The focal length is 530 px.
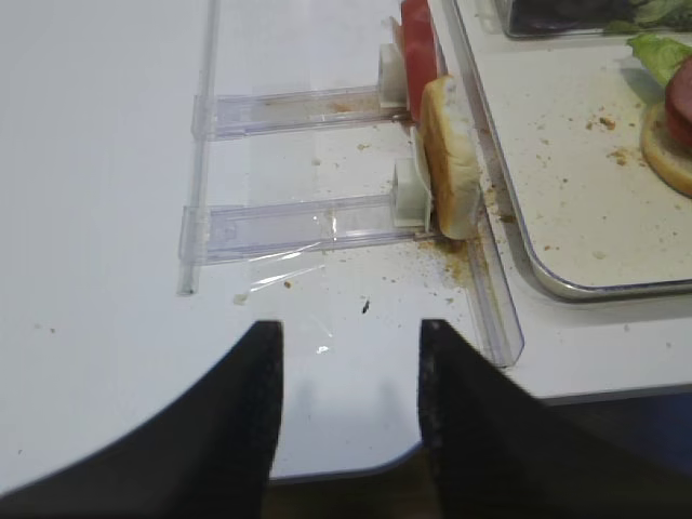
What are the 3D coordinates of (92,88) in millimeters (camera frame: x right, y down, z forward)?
(-213, -123, 447)

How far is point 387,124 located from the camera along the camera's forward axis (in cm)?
41.1

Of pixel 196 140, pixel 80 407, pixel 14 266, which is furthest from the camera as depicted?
pixel 196 140

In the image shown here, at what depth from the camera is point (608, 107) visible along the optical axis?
15.94 inches

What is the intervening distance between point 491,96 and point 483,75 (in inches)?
0.97

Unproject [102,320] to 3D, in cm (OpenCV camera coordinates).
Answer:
(-15.1, 5.3, 32.8)

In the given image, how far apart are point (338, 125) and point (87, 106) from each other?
0.208m

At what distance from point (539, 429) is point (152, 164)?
375 millimetres

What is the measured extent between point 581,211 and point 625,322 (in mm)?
77

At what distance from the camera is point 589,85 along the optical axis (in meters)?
0.417

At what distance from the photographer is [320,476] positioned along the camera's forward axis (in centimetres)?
27.7

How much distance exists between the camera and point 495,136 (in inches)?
14.97

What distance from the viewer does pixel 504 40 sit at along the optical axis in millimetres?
448

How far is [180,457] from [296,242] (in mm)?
293

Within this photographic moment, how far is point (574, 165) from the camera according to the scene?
37.2 centimetres

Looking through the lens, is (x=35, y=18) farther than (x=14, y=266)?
Yes

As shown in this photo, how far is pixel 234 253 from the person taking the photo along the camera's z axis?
1.160ft

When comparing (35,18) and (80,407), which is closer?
(80,407)

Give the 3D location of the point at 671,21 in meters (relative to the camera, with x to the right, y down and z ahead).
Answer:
(0.267, -0.176, 0.438)

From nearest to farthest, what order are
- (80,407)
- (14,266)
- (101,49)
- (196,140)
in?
1. (80,407)
2. (14,266)
3. (196,140)
4. (101,49)

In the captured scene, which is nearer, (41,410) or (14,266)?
(41,410)

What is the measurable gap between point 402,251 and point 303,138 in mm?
126

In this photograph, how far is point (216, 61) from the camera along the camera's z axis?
1.506 ft
